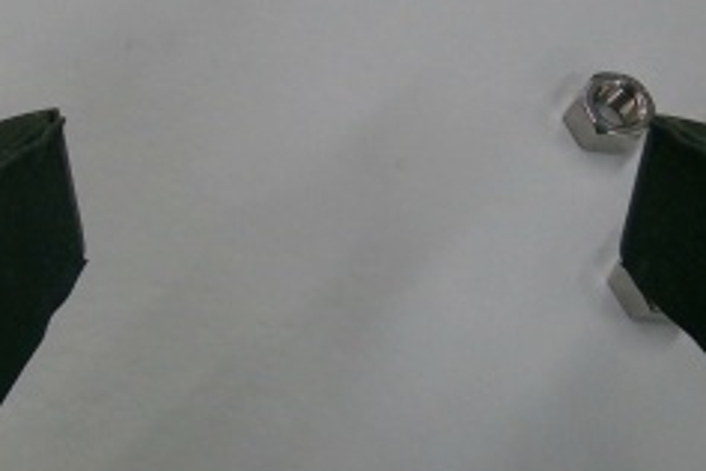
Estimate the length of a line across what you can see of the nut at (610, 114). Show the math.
Physical span: about 2.3 cm
Opposite edges: (587, 147), (634, 82)
Span in pixels = sqrt((634 - 587)^2 + (147 - 82)^2) = 80 px
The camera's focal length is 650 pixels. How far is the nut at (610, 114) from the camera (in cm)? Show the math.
Depth = focal length * physical span / span in pixels = 650 * 2.3 / 80 = 18.7 cm
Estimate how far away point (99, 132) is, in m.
0.19
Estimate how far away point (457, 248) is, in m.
0.18
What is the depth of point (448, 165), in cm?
19.0
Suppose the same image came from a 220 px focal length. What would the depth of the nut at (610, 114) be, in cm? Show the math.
Depth = focal length * physical span / span in pixels = 220 * 2.3 / 80 = 6.3 cm
